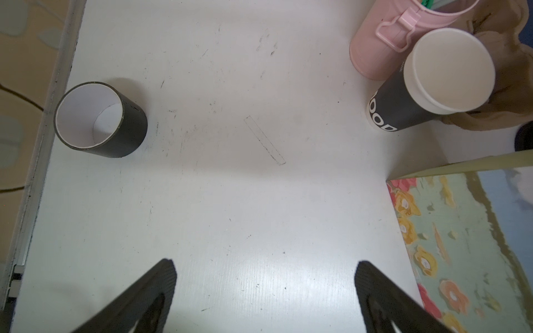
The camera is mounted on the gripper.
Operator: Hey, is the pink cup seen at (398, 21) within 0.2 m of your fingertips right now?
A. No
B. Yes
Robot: A
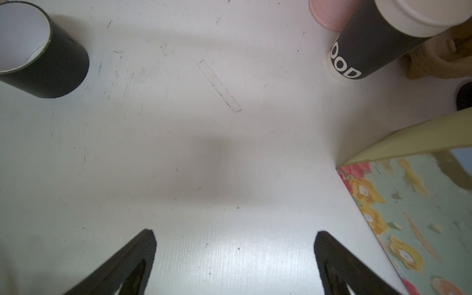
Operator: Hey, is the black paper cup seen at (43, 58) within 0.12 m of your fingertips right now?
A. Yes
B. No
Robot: B
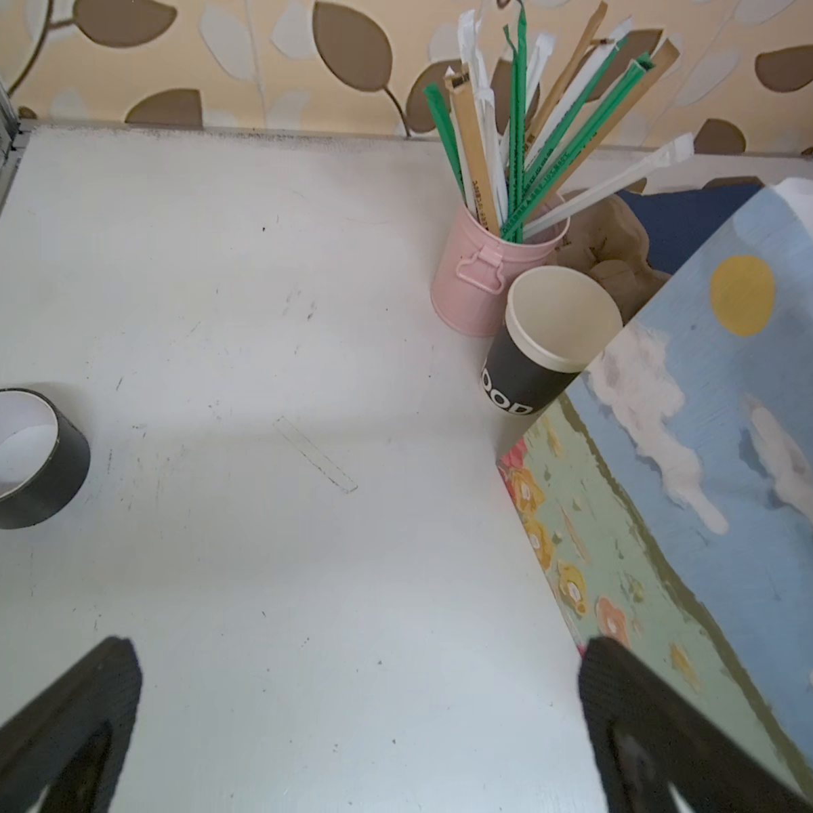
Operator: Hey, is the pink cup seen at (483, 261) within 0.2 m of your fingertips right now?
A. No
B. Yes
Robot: A
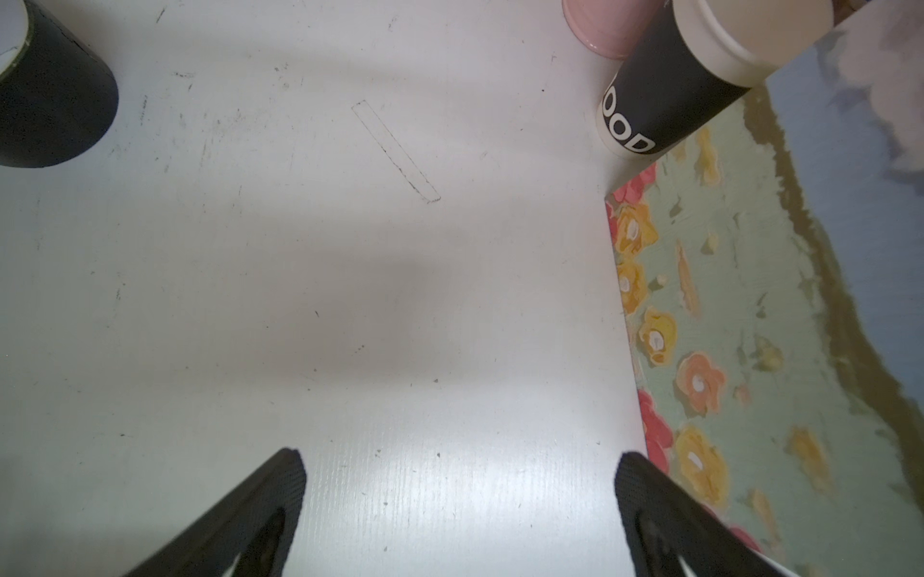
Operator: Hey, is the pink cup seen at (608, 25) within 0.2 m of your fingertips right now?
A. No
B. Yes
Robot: A
